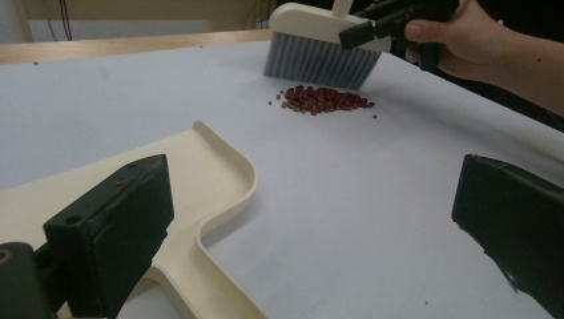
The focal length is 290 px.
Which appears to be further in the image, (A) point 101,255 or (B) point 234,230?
(B) point 234,230

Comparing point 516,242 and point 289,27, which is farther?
point 289,27

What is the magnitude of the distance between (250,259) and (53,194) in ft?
0.44

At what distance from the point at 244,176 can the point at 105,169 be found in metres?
0.10

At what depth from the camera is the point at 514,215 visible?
0.07 m

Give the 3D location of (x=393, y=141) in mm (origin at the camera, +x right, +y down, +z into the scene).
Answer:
(130, -21, 339)

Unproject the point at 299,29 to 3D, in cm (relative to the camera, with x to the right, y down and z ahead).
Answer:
(2.1, -15.5, 34.5)

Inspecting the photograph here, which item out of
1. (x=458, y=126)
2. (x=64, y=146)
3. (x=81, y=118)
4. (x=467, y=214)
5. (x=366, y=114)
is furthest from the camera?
(x=458, y=126)

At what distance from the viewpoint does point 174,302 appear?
0.15 metres

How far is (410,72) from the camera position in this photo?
0.57 metres

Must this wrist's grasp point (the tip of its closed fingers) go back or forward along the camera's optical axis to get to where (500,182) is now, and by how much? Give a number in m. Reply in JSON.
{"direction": "back", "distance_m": 0.038}

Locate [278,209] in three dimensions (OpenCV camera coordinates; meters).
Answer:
(-0.003, 0.038, 0.221)

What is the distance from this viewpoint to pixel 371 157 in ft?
1.00

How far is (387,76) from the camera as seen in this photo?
20.32 inches

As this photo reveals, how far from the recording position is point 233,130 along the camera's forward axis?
0.942ft

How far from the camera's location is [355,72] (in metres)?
0.41

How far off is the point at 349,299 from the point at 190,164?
153mm

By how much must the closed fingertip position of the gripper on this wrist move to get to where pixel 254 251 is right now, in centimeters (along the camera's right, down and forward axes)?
(-2.7, 5.3, 7.5)

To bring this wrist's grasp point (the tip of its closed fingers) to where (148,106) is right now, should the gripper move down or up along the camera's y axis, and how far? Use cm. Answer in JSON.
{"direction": "up", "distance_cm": 6.0}

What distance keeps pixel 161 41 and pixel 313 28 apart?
257mm

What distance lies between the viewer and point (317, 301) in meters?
0.17

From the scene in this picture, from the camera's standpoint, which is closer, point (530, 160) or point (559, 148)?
point (530, 160)

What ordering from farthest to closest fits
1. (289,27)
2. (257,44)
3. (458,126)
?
(257,44), (458,126), (289,27)

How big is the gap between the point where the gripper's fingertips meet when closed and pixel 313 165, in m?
0.16

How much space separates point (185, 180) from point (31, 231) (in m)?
0.09

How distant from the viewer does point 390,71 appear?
1.778ft

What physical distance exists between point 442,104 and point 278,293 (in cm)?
43.7
